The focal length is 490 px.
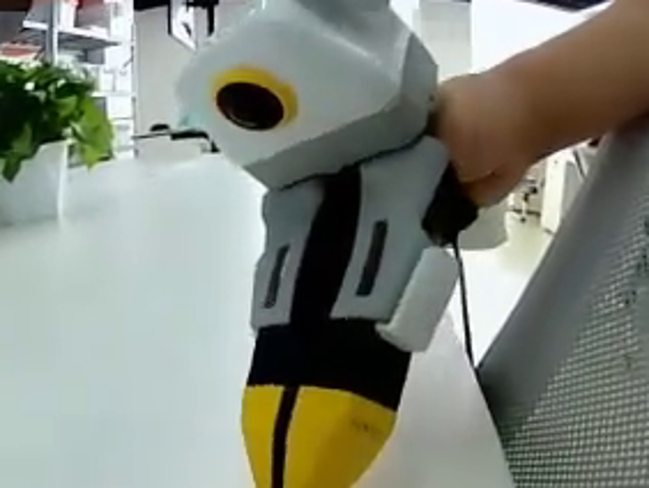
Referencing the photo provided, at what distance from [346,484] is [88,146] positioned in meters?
0.737

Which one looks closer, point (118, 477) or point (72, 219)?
point (118, 477)

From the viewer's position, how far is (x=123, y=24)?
4181 millimetres

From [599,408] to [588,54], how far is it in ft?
0.565

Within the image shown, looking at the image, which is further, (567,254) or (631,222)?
(567,254)

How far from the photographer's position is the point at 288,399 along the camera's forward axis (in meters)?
0.147

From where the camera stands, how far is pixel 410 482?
0.570 ft

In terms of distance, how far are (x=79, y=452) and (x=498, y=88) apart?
24.9 cm

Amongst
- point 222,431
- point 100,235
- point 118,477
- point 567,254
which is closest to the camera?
point 118,477

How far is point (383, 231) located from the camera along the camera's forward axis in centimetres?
15.4

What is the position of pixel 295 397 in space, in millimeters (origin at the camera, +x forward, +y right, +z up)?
(147, -9, -48)

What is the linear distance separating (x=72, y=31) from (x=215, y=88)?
409.8cm

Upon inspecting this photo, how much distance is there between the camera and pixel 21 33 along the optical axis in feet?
9.439

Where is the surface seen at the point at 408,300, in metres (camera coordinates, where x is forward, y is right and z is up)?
(0.136, 0.024, -0.015)

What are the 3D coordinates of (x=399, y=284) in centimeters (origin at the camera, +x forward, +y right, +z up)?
(13.9, 2.1, -1.1)

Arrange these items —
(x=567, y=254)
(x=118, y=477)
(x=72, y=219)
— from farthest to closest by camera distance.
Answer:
(x=72, y=219) → (x=567, y=254) → (x=118, y=477)

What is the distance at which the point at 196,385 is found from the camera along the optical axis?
240mm

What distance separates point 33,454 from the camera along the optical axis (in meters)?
0.174

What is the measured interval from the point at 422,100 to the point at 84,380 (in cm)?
22.0

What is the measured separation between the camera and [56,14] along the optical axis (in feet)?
9.875

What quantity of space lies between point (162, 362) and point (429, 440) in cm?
15.5

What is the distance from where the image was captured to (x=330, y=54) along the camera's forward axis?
13.9cm

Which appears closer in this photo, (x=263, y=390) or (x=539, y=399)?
(x=263, y=390)
